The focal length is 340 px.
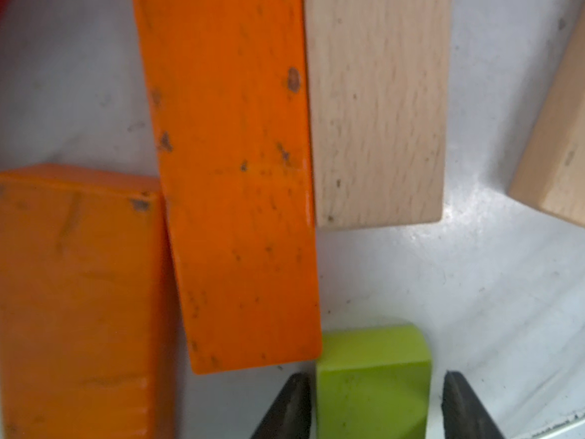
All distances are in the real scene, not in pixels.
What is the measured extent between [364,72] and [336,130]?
1.2 cm

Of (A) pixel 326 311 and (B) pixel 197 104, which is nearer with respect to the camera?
(B) pixel 197 104

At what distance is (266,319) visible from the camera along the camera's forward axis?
0.076m

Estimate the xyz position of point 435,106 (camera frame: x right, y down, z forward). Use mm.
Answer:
(29, -21, 62)

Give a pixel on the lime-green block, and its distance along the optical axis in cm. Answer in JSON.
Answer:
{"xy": [372, 419], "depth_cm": 8.2}

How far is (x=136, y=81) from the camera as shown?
0.251 feet

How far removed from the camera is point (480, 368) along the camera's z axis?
0.096 meters

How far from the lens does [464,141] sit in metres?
0.077

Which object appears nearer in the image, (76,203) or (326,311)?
(76,203)

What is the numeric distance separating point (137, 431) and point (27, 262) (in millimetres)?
39

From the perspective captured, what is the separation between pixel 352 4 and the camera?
5.7 cm

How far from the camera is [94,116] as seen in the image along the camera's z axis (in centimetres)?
7.9

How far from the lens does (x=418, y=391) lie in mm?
79

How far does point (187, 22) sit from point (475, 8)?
61 millimetres

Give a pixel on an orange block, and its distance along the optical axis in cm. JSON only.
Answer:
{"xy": [234, 127], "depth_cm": 6.5}

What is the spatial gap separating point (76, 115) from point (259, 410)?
0.262ft

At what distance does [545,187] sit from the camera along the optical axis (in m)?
0.069

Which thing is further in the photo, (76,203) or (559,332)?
(559,332)

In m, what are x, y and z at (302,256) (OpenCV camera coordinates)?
(0.003, 0.007, 0.072)
